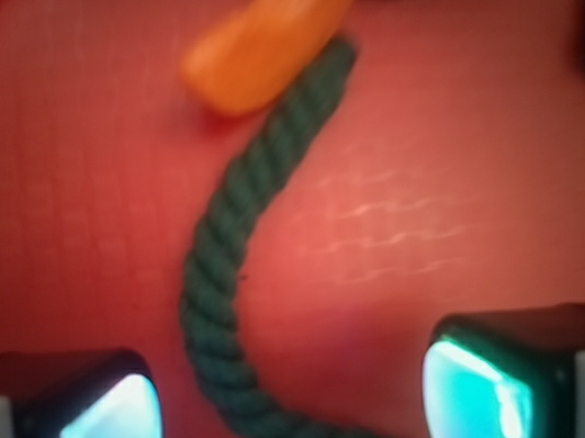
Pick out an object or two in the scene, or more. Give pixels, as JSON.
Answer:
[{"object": "green rope", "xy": [222, 290]}]

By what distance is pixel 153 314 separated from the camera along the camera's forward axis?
3.16 inches

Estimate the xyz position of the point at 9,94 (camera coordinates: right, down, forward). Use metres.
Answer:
(-0.069, -0.030, 0.084)

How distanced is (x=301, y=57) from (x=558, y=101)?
3.05 inches

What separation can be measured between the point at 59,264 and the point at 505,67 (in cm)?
12.6

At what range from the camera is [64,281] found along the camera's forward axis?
7.9 cm

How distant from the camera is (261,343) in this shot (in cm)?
8.0

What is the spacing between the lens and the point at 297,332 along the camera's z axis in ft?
0.267

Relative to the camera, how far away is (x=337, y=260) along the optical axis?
0.085 m

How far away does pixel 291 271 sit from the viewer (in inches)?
3.28

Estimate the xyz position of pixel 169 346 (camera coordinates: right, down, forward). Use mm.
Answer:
(-28, 29, 80)

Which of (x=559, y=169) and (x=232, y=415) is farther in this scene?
(x=559, y=169)

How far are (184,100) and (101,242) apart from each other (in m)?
0.039

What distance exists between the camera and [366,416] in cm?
8.1

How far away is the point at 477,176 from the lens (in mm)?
94

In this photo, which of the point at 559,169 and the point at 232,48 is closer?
the point at 232,48

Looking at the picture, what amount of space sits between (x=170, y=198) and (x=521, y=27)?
111mm
